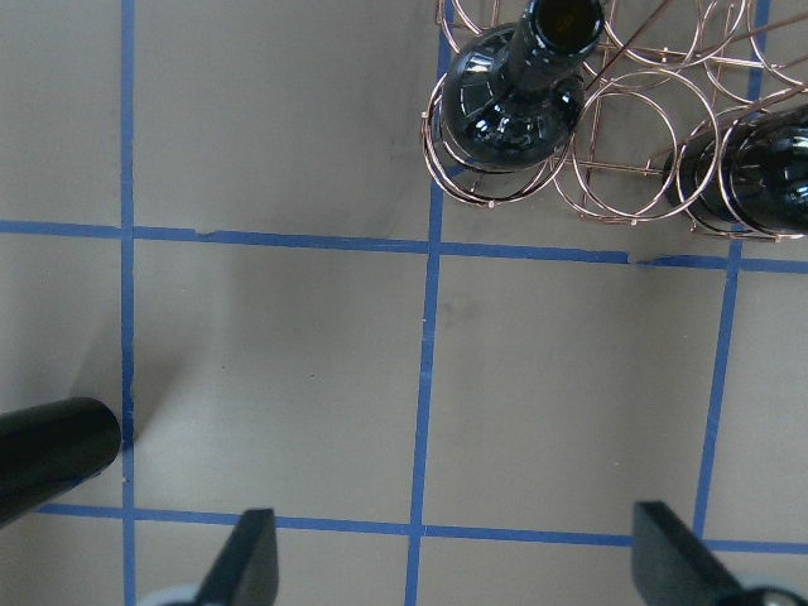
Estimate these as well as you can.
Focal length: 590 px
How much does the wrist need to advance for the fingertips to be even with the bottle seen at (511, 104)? The bottle seen at (511, 104): 0.124 m.
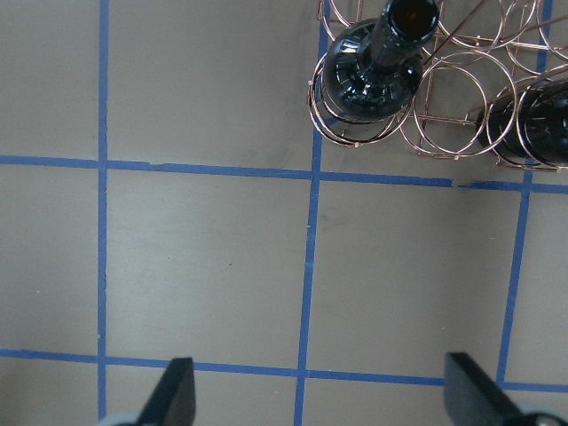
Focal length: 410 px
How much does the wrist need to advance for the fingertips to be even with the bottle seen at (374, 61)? The bottle seen at (374, 61): 0.110 m.
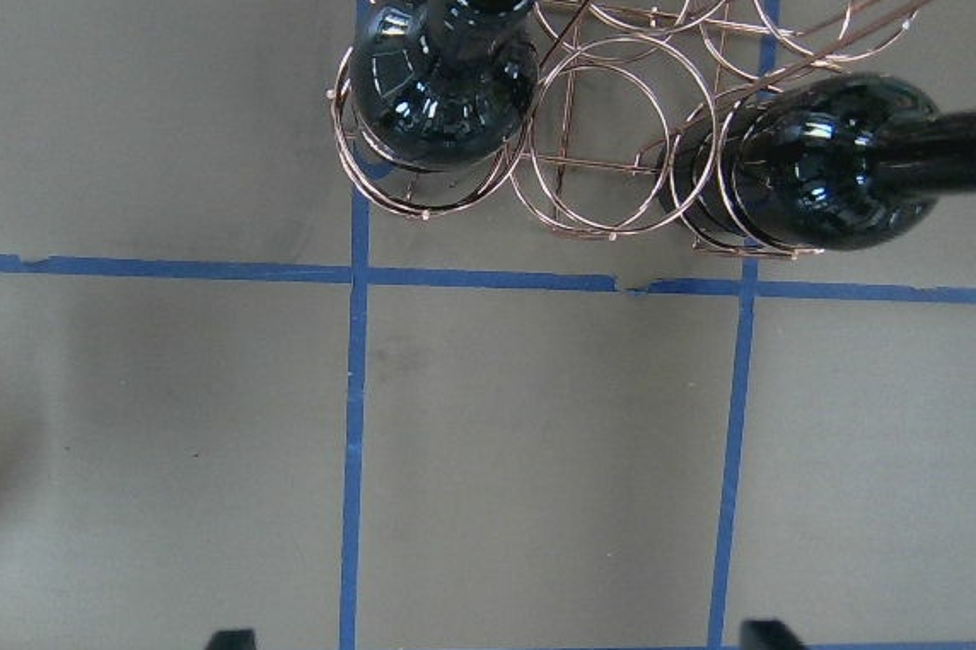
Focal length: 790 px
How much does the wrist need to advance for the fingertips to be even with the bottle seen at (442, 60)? The bottle seen at (442, 60): 0.110 m.
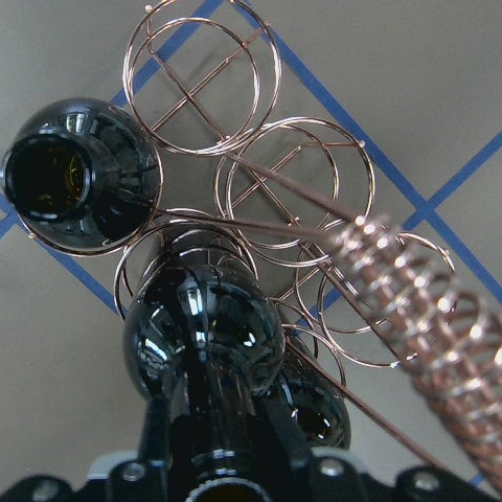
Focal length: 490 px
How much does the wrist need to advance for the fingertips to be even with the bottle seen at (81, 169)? The bottle seen at (81, 169): 0.045 m.
